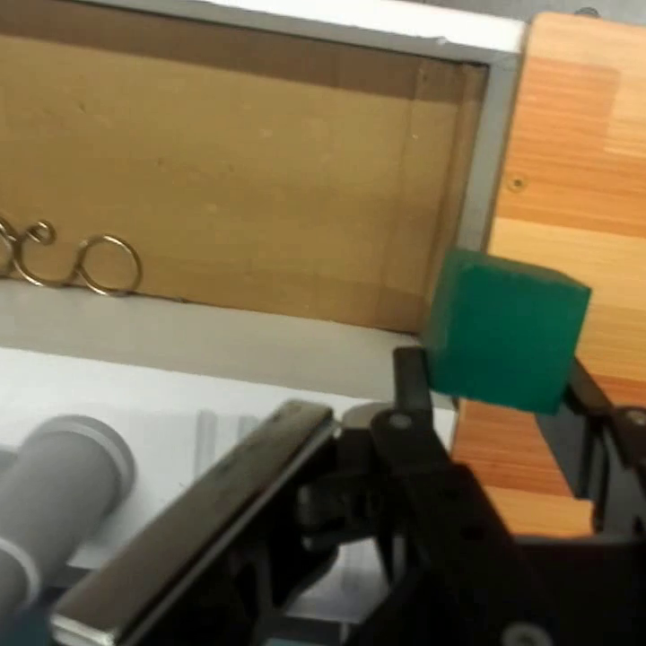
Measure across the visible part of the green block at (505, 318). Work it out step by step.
True span ≈ 3.2 cm
Opposite edges: (484, 401), (520, 263)
Span in the image = sqrt((520 - 484)^2 + (401 - 263)^2) = 143 px
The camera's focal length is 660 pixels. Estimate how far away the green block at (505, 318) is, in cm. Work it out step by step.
Depth = focal length * true span / span in the image = 660 * 3.2 / 143 = 14.8 cm
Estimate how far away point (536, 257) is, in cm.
26.6
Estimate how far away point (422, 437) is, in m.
0.119
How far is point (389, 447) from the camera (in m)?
0.116
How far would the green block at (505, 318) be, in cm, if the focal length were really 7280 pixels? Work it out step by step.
Depth = focal length * true span / span in the image = 7280 * 3.2 / 143 = 162.9 cm
